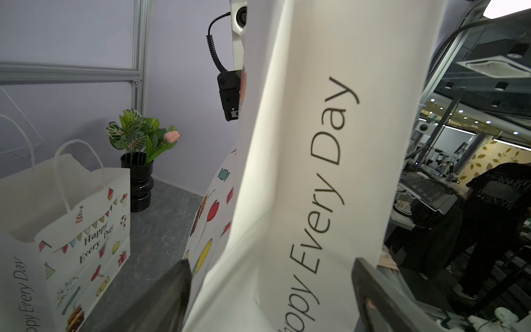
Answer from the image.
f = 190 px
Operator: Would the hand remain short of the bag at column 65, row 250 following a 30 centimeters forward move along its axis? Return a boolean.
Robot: false
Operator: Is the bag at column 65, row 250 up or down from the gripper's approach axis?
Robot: down
